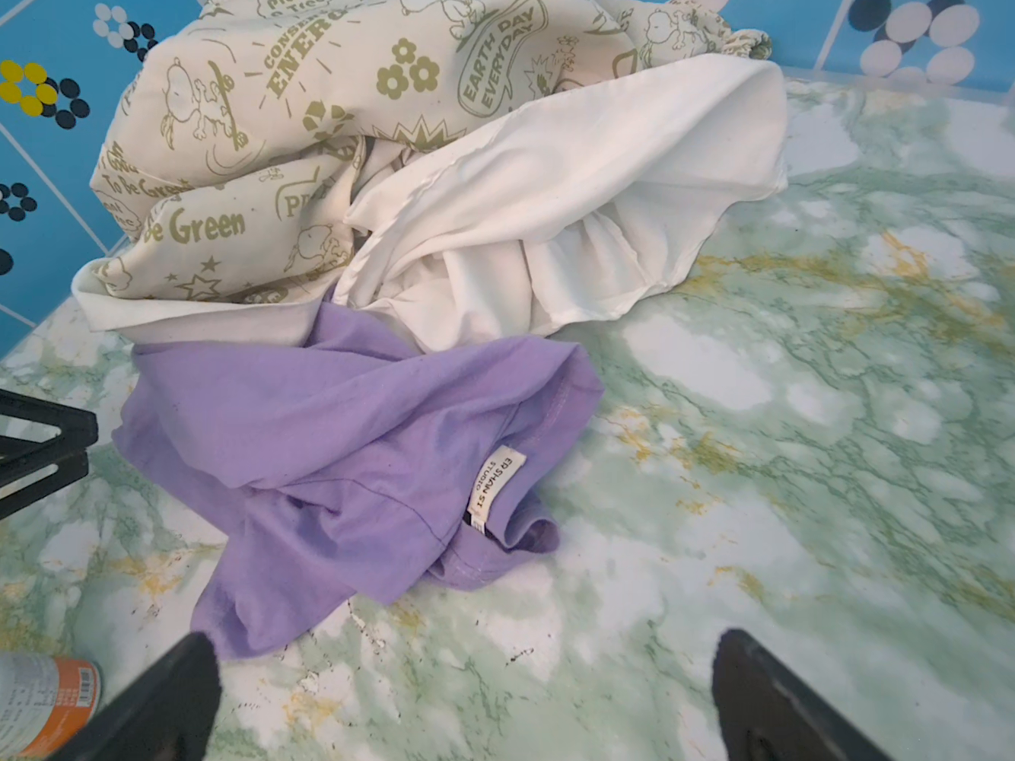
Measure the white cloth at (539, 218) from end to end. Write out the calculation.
Physical size: about 26.3 cm
Edges: (343, 272), (781, 153)
Size in the image = sqrt((781 - 343)^2 + (272 - 153)^2) = 454 px
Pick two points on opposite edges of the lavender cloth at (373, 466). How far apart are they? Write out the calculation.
Physical size: about 16.6 cm
Edges: (323, 303), (411, 586)
Size in the image = sqrt((411 - 323)^2 + (586 - 303)^2) = 296 px
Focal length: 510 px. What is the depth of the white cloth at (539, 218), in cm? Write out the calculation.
Distance from the camera = focal length * physical size / size in the image = 510 * 26.3 / 454 = 29.5 cm
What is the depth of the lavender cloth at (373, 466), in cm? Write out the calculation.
Distance from the camera = focal length * physical size / size in the image = 510 * 16.6 / 296 = 28.6 cm
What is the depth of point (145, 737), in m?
0.078
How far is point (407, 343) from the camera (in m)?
0.315
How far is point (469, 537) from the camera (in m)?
0.257
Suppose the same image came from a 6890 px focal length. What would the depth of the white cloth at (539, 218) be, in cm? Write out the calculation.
Distance from the camera = focal length * physical size / size in the image = 6890 * 26.3 / 454 = 399.1 cm
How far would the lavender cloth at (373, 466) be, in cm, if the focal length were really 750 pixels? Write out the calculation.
Distance from the camera = focal length * physical size / size in the image = 750 * 16.6 / 296 = 42.1 cm
